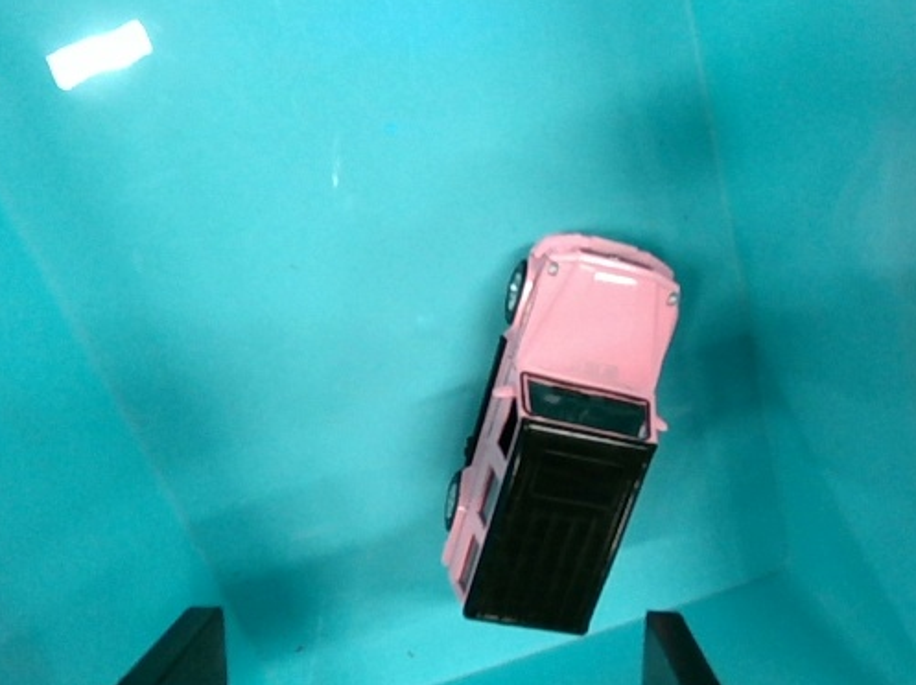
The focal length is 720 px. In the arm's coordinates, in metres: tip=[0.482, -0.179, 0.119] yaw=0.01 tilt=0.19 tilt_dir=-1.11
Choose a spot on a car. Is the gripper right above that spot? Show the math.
Car: at (563, 429)
Spot straight below the gripper: (434, 467)
Offset right in the picture ≈ 0.034 m
Offset up in the picture ≈ 0.033 m
Picture right, in the arm's axes = (cos(yaw), sin(yaw)) = (cos(0.01), sin(0.01)) = (1.000, 0.010)
Picture up, in the arm's axes = (-sin(yaw), cos(yaw)) = (-0.010, 1.000)
Move = offset right · picture right + offset up · picture up = 0.034 · (1.000, 0.010) + 0.033 · (-0.010, 1.000) = (0.034, 0.033) m
Target = tip + move = (0.482, -0.179) + (0.034, 0.033) = (0.516, -0.146) m
Length of the move = √(0.034² + 0.033²) = 0.047 m
Lined up (within 0.02 m)? 0.047 ≥ 0.02, so no
